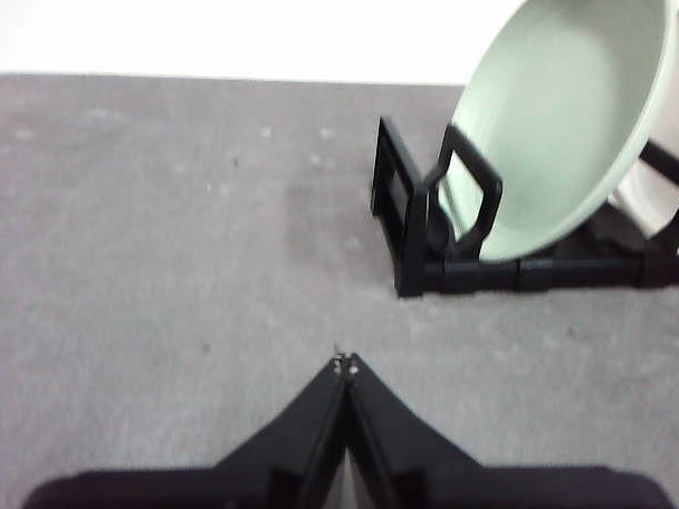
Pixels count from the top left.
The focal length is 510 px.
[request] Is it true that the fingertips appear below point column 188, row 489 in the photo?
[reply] no
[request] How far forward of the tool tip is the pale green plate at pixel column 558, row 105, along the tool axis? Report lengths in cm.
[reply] 23.8
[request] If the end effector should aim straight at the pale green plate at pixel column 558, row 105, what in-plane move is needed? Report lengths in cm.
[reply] 14.1 right, 5.5 up
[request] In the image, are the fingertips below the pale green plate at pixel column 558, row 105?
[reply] yes
